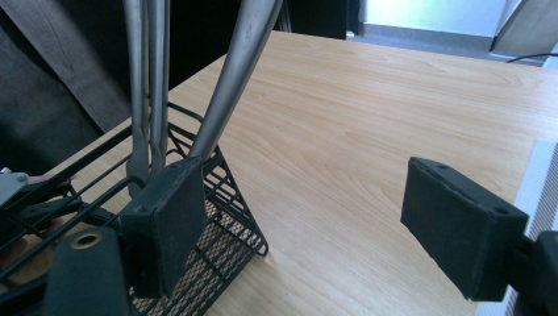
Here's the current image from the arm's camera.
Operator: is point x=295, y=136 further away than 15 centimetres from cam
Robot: Yep.
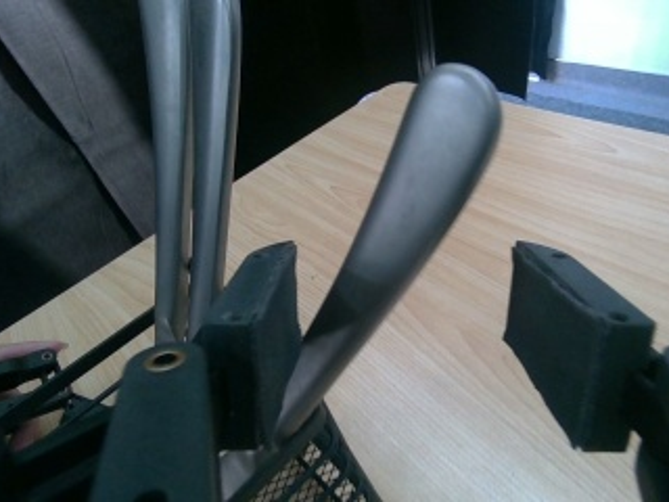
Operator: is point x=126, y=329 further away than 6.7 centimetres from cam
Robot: Yep.
